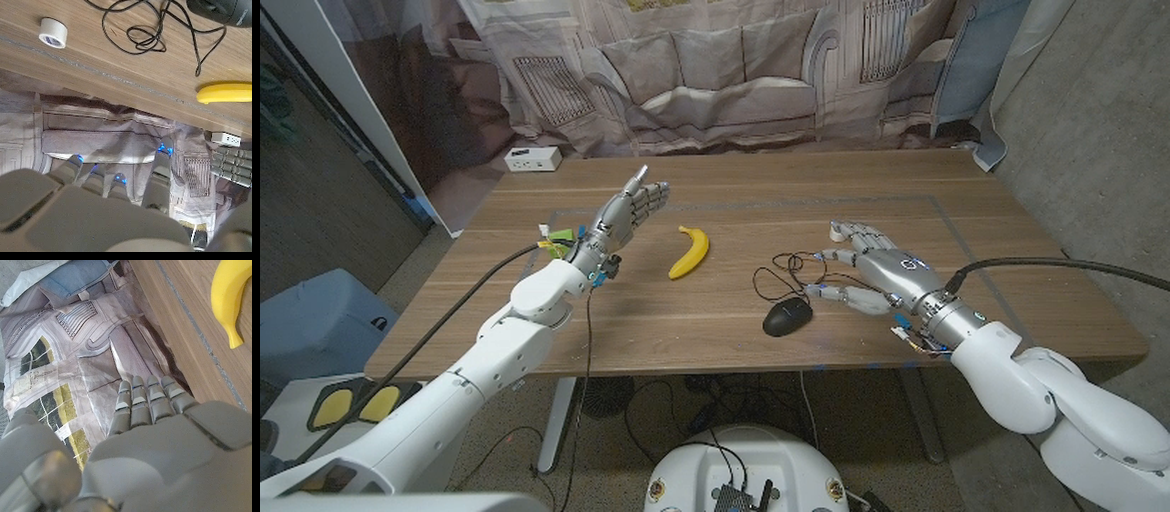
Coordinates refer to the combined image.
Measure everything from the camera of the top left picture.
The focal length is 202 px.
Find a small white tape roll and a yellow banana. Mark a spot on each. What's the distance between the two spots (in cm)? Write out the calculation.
Small white tape roll: pixel (55, 31), depth ~ 32.1 cm
Yellow banana: pixel (234, 92), depth ~ 42.2 cm
Difference in the image plane ~ 33.7 cm
Depth difference = 42.2 - 32.1 = 10.1 cm
Total distance = sqrt(difference in the image plane**2 + depth difference**2) = sqrt(33.7**2 + 10.1**2) = 35.2 cm
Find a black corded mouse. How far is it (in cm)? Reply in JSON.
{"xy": [243, 1], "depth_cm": 18.8}
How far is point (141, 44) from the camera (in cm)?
32.7
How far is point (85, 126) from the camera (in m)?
0.727
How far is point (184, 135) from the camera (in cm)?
100.2
